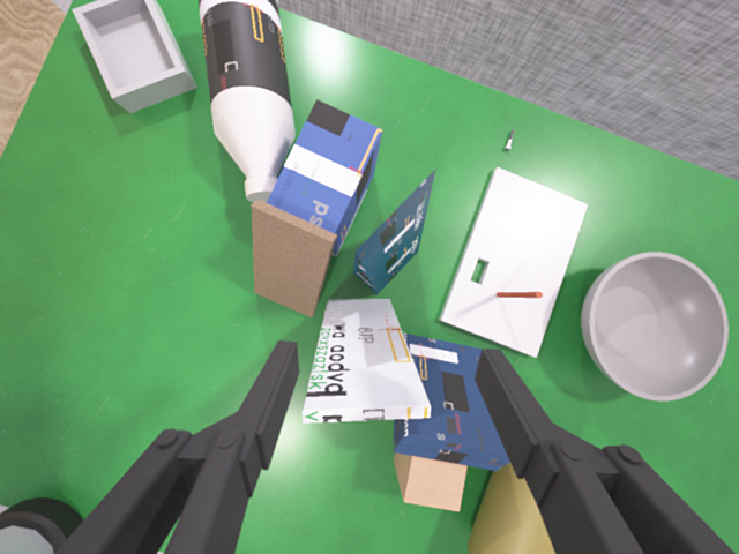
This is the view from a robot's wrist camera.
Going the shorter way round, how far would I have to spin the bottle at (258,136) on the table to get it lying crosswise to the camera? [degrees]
82°
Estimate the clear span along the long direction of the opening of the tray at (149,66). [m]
0.079 m
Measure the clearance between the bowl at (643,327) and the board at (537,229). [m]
0.023 m
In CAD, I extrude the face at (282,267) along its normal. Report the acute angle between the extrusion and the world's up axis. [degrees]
54°
